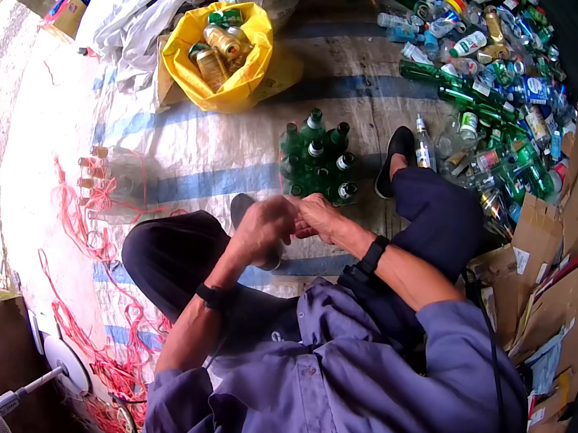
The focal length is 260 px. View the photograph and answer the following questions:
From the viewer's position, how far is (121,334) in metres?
0.863

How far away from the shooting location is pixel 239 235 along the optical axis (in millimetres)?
396

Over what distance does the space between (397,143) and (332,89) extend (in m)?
0.291

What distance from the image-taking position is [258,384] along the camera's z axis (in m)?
0.266

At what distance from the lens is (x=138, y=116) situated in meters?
0.856

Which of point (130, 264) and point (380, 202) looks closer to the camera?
point (130, 264)

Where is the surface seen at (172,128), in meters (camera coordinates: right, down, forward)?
(-0.428, -0.330, 0.852)

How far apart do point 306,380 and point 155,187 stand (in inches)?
32.41

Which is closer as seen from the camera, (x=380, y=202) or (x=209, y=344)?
(x=209, y=344)

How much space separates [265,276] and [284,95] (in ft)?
2.030

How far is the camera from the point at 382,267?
1.264 ft

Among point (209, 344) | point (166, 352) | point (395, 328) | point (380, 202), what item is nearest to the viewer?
point (166, 352)

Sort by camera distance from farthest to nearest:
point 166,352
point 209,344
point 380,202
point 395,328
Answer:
1. point 380,202
2. point 395,328
3. point 209,344
4. point 166,352

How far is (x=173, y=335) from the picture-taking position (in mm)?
335

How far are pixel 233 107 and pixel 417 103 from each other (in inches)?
26.04

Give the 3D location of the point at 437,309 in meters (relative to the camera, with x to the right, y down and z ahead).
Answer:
(0.201, 0.124, 0.289)

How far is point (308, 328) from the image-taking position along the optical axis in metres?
0.400

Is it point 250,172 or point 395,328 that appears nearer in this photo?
point 395,328

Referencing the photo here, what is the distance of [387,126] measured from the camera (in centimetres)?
82.4

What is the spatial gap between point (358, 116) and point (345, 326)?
0.684 m

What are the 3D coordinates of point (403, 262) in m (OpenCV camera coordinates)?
(0.175, 0.070, 0.363)

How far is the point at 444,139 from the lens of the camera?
2.314 feet

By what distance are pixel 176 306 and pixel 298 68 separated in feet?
2.610
